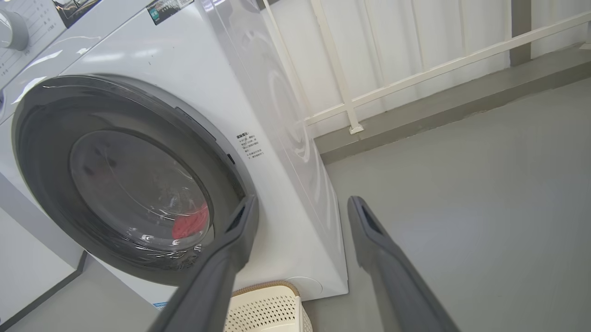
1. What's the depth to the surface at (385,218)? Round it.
80 cm
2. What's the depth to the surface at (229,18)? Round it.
37 cm
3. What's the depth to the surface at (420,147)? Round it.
106 cm
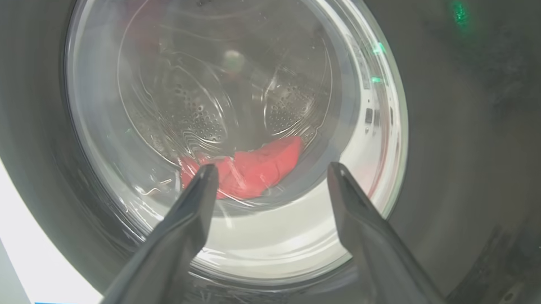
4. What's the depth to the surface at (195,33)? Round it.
32 cm
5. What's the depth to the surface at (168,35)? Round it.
32 cm
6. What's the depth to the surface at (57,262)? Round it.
38 cm
